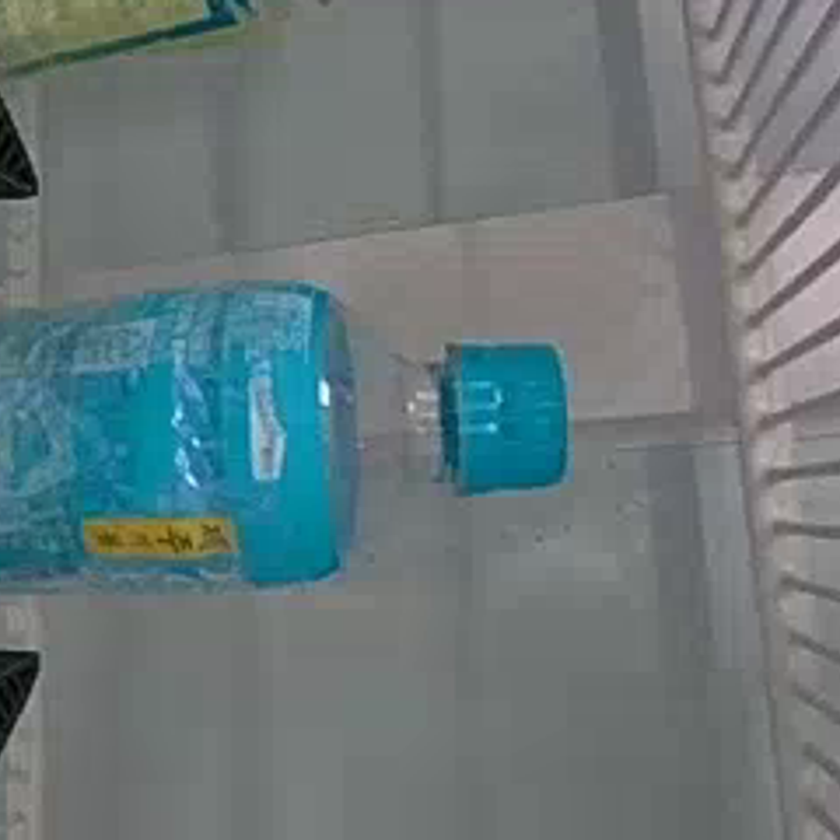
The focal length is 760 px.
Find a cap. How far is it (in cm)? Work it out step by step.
Pixel: (512, 421)
Edges: (501, 346), (508, 489)
Apparent size = √((508 − 501)² + (489 − 346)²) = 143 px
Actual size ≈ 2.8 cm
Distance from the camera = focal length × actual size ÷ apparent size = 760 × 2.8 ÷ 143 = 14.9 cm
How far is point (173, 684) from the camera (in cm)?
32.3
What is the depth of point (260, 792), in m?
0.309
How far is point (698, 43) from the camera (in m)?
0.268
